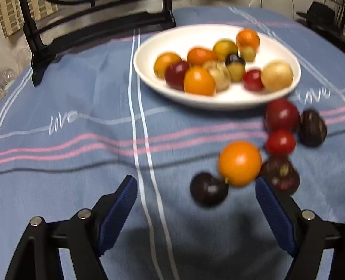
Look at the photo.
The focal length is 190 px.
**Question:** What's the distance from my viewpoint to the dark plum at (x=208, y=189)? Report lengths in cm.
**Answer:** 13.8

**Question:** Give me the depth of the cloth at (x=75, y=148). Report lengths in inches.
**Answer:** 7.6

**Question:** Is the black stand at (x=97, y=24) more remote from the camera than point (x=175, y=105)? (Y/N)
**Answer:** Y

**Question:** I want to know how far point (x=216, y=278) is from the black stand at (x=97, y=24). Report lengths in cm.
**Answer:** 48.9

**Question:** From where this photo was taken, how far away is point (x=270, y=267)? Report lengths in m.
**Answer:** 0.106

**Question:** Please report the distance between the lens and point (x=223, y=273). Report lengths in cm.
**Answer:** 11.1

